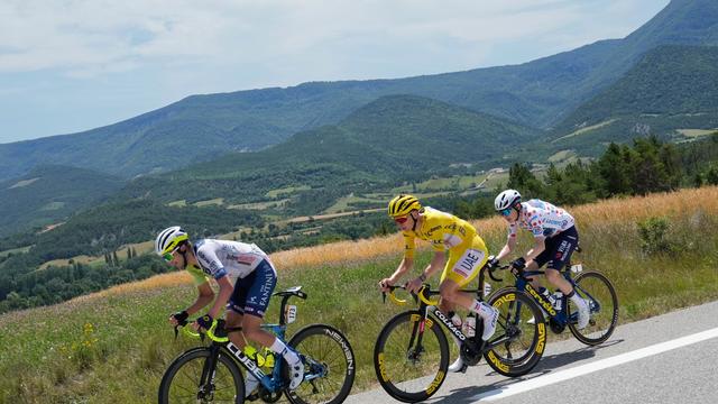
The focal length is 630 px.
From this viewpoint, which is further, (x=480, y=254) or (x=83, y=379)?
(x=83, y=379)

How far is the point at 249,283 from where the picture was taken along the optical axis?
20.8ft

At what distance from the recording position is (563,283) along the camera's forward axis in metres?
7.91

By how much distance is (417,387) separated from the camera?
20.6 feet

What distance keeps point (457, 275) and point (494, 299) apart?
0.71 meters

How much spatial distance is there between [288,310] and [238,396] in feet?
3.11

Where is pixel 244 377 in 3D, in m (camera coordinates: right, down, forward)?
(-1.10, 1.68, 6.05)

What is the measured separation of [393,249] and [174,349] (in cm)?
998

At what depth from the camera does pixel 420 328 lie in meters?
6.43

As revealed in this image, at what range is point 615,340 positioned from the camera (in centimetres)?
754

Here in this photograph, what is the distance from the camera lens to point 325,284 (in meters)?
12.9

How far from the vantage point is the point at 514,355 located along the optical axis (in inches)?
282

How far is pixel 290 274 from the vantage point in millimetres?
15273

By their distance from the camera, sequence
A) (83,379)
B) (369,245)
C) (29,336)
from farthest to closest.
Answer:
(369,245)
(29,336)
(83,379)

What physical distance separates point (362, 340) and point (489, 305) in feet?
8.51

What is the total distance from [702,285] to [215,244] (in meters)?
7.93

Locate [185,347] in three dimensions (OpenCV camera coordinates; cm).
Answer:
(-253, 212, 923)

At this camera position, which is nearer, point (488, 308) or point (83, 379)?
point (488, 308)

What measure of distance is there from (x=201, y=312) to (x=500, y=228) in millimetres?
8864

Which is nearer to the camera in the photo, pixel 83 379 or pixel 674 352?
pixel 674 352

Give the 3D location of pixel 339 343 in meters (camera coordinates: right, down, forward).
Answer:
(-0.20, 1.47, 6.54)

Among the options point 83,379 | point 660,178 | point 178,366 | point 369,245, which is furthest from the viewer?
point 660,178

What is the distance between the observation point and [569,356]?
23.7 feet
